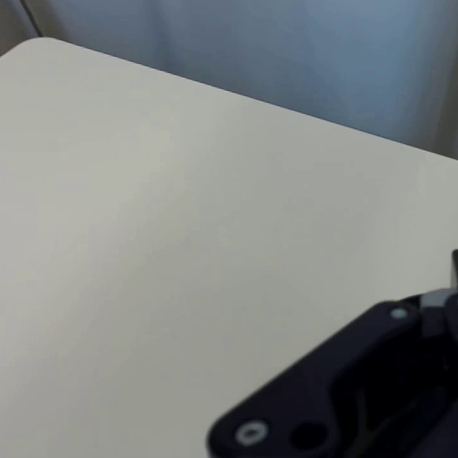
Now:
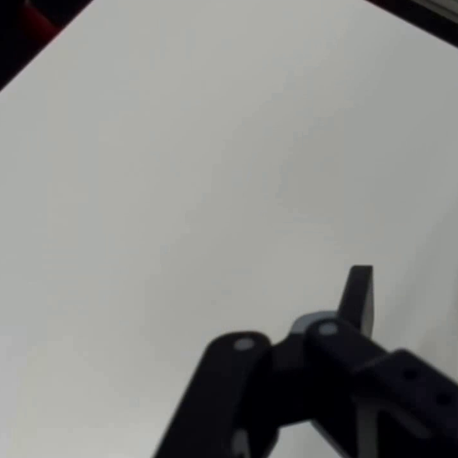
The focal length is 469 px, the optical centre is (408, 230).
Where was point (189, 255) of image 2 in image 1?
[41, 264]
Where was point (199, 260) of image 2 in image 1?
[51, 266]
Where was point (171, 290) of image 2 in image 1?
[21, 293]
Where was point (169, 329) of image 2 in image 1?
[20, 324]
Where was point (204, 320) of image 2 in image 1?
[56, 312]
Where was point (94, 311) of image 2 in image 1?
out of view
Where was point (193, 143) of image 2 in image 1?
[44, 182]
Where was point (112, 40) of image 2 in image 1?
out of view
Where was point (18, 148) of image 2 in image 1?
out of view
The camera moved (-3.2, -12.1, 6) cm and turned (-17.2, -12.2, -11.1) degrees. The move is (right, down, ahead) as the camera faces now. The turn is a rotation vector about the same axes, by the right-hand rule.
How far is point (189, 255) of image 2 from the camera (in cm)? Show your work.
Same point in image 1: (41, 264)
Lens distortion: small
Without the rotation = (41, 264) rotated by (17.2, 12.2, 11.1) degrees = (183, 69)
Shift in y = 69 - 255 = -186 px
Pixels from centre = 69 - 230 = -161 px
Depth = (focal length * move down - pixels from centre * move ahead) / shift = (469 * (-12.1) - (-161) * 6) / (-186) = (-5674.9 - (-966)) / (-186) = -4708.9 / (-186) = 25.3 cm
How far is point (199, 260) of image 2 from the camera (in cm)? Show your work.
Same point in image 1: (51, 266)
Lens distortion: small
Without the rotation = (51, 266) rotated by (17.2, 12.2, 11.1) degrees = (191, 73)
Shift in y = 73 - 260 = -187 px
Pixels from centre = 73 - 230 = -157 px
Depth = (focal length * move down - pixels from centre * move ahead) / shift = (469 * (-12.1) - (-157) * 6) / (-187) = (-5674.9 - (-942)) / (-187) = -4732.9 / (-187) = 25.3 cm
